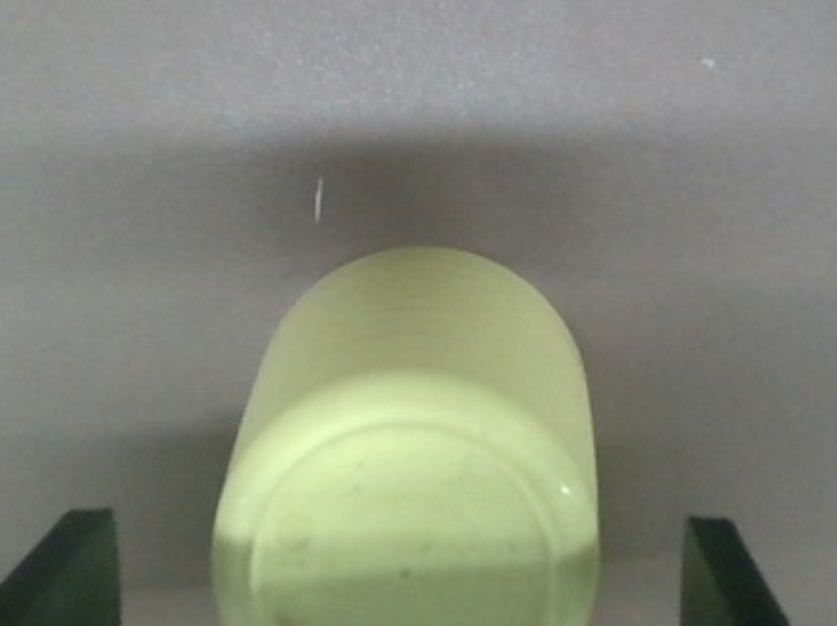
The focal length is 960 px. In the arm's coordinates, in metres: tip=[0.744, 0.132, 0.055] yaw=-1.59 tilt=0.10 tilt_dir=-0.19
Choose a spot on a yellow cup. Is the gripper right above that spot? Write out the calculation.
Yellow cup: pixel (408, 522)
Where the gripper would land: (410, 540)
Error right in the image ≈ 0.001 m
Error up in the image ≈ 0.014 m
Image right, in the arm's axes = (cos(yaw), sin(yaw)) = (cos(-1.59), sin(-1.59)) = (-0.019, -1.000)
Image up, in the arm's axes = (-sin(yaw), cos(yaw)) = (1.000, -0.019)
Move = error right · image right + error up · image up = 0.001 · (-0.019, -1.000) + 0.014 · (1.000, -0.019) = (0.014, -0.001) m
New position = tip + move = (0.744, 0.132) + (0.014, -0.001) = (0.758, 0.131) m
Distance to move = √(0.014² + (-0.001)²) = 0.014 m
Lined up (within 0.02 m)? 0.014 < 0.02, so yes
